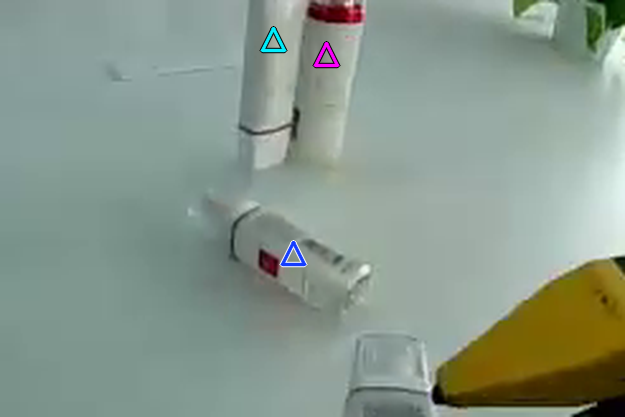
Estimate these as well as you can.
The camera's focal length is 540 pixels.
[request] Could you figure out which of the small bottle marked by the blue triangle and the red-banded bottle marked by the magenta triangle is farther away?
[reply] The red-banded bottle.
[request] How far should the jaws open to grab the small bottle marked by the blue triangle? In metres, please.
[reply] 0.035 m.
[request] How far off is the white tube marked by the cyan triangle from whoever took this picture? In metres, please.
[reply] 0.339 m.
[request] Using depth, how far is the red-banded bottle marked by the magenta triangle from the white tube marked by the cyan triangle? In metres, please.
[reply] 0.048 m.
